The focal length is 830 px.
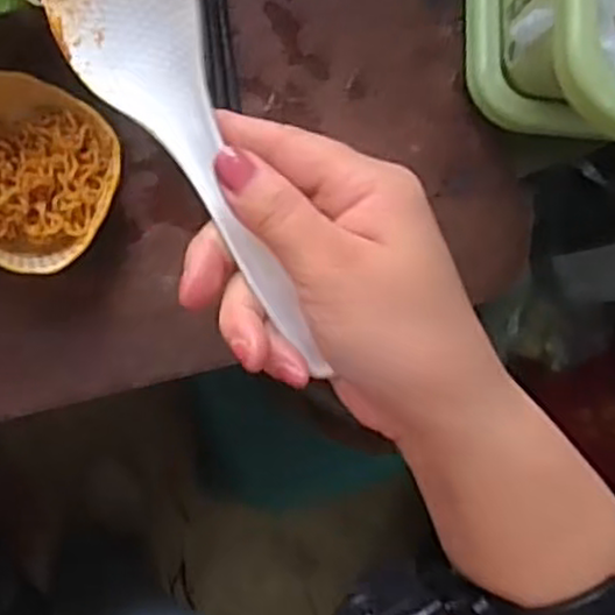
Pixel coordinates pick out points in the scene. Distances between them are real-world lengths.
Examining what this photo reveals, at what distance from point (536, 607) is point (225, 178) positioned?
0.161 metres

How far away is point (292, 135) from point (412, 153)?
22.3 centimetres

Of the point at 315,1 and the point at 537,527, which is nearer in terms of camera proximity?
the point at 537,527

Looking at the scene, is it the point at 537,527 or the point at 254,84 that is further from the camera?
the point at 254,84

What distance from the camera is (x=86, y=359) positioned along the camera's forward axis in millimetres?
438

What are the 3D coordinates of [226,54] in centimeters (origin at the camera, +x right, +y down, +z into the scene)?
(-4.6, -14.1, 45.5)

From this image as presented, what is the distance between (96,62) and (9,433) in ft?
3.324

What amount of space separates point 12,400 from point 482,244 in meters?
0.277

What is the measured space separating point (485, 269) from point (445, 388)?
252 mm

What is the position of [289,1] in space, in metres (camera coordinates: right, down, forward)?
(-0.012, -0.173, 0.466)

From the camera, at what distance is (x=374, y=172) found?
0.263 meters

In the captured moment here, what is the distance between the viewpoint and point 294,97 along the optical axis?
46.9 cm

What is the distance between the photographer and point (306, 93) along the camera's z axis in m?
0.471

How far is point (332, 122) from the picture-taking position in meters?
0.475

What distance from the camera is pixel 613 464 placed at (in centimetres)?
118.6

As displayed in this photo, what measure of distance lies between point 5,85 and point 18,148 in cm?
3.5

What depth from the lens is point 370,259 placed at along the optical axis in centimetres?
25.1

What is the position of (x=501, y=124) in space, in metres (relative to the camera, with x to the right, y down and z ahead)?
(0.104, -0.103, 0.481)

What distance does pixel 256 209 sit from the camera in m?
0.259

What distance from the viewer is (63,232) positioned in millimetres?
404
